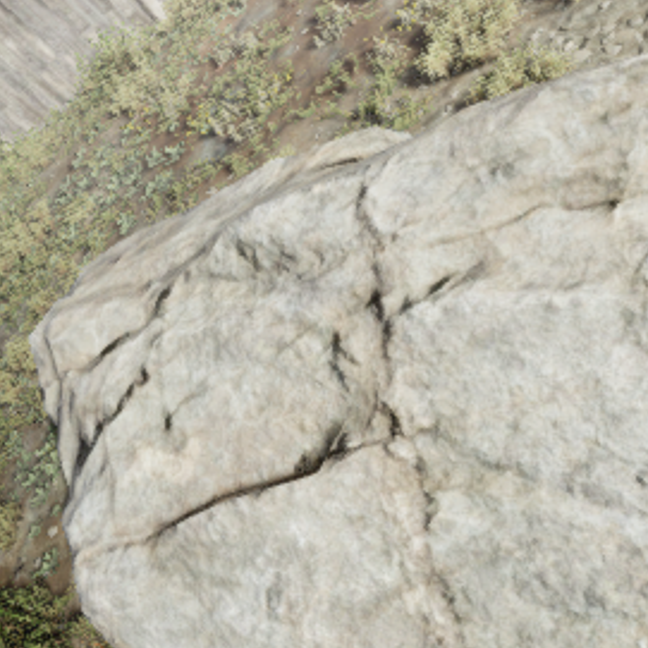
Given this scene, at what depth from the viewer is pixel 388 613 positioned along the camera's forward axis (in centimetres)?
365

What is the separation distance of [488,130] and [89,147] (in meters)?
8.89

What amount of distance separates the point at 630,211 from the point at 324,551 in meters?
2.05

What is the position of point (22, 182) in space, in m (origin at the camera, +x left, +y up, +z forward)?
(4.91, 2.29, 11.79)

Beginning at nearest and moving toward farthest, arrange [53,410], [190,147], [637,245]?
[637,245]
[53,410]
[190,147]

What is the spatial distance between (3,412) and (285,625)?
19.9 ft

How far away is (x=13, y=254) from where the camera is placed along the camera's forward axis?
415 inches

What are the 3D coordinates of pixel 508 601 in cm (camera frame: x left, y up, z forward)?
(-76, -119, 343)

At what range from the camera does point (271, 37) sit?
9.95m

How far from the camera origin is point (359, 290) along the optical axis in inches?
156

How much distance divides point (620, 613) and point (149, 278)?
343cm

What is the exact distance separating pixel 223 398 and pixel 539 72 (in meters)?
4.12

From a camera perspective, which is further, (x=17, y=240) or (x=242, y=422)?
(x=17, y=240)

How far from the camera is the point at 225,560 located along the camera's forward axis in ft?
13.3

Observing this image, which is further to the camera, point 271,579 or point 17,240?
point 17,240

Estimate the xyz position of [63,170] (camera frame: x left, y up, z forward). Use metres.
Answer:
(4.06, 2.37, 11.34)

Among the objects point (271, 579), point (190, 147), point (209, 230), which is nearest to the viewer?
point (271, 579)

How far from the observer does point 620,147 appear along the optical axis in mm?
3417

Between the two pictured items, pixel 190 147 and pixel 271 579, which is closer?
pixel 271 579

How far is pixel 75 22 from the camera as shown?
11705mm

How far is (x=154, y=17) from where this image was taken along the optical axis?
12.0 meters

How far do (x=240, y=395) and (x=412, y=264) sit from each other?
1.26 metres

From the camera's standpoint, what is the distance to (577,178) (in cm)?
348
